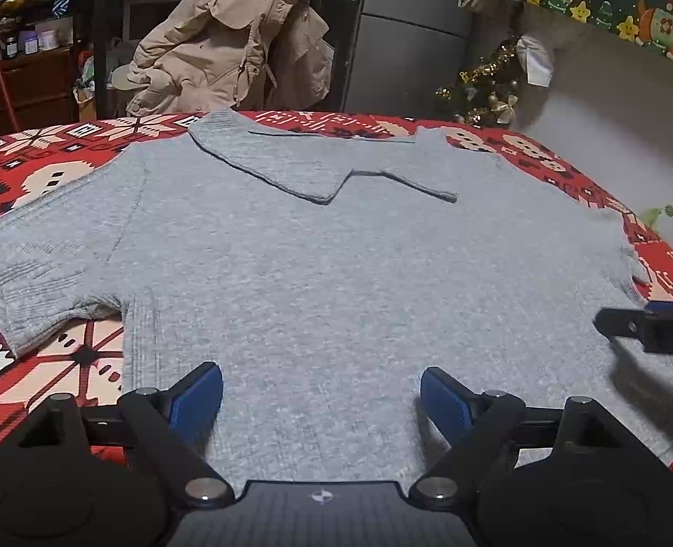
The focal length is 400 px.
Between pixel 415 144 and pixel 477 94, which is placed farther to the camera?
pixel 477 94

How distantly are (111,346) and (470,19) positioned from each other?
1.774 metres

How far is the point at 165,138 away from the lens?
336 millimetres

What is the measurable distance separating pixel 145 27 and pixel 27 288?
5.582ft

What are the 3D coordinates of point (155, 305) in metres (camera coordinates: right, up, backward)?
(-0.091, -0.016, -0.182)

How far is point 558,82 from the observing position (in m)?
1.134

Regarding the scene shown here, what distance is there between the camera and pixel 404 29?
1332mm

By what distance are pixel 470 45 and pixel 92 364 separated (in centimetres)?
178.1

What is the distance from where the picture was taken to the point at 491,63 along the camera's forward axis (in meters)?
1.271

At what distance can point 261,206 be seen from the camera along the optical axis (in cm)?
27.6

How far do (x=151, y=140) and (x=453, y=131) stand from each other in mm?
409

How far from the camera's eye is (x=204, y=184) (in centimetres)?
28.7

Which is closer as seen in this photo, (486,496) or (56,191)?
(486,496)

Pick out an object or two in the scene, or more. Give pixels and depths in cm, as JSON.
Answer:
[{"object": "red patterned cloth", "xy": [59, 161], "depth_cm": 29.7}]

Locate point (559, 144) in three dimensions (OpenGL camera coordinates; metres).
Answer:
(0.815, 0.471, -1.213)

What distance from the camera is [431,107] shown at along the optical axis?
1.602m

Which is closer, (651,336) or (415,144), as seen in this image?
(651,336)

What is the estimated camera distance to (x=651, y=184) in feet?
2.937
